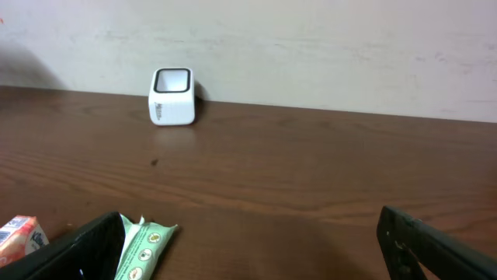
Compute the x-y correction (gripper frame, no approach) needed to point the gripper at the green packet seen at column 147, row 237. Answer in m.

Shift 0.099 metres left and 0.122 metres down.

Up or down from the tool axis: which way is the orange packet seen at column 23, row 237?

Go down.

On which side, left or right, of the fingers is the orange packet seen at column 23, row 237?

Left!

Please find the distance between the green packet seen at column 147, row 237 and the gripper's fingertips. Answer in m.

0.194 metres in a straight line.

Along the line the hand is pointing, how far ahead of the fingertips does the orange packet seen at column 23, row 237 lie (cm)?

9.4 centimetres.

